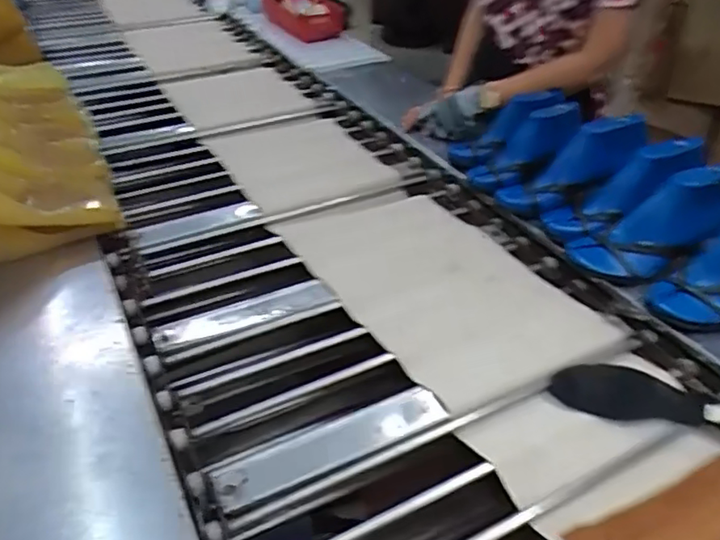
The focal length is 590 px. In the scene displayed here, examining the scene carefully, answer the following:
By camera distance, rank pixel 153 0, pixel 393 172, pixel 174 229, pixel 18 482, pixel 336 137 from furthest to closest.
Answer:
pixel 153 0 → pixel 336 137 → pixel 393 172 → pixel 174 229 → pixel 18 482

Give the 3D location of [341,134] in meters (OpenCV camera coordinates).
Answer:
(-0.043, -0.312, 1.356)

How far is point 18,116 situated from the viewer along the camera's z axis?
1.178 m

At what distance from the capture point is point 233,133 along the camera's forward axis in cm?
137.6

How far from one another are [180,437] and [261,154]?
28.46 inches

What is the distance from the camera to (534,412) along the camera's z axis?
0.721m

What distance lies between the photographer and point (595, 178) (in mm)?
1003

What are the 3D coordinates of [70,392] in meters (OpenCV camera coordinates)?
(-0.349, 0.148, 0.711)

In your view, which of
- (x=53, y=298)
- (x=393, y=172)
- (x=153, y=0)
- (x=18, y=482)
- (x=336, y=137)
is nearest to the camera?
(x=18, y=482)

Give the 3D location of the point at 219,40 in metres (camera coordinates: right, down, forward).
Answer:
(-0.456, -0.744, 1.911)

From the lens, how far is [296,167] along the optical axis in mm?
1213

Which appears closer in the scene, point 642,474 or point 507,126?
point 642,474

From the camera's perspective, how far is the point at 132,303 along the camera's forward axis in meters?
0.875

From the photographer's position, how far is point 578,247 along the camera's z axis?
35.04 inches

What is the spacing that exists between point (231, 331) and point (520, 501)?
1.442 feet

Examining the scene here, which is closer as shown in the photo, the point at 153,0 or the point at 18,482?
the point at 18,482

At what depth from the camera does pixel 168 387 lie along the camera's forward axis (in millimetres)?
748

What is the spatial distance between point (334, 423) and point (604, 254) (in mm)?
484

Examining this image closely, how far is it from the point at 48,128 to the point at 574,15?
102.4cm

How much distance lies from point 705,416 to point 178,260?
0.782 m

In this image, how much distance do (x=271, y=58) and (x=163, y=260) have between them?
0.990 m

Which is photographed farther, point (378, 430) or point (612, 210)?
point (612, 210)

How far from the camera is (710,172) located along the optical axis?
0.857m
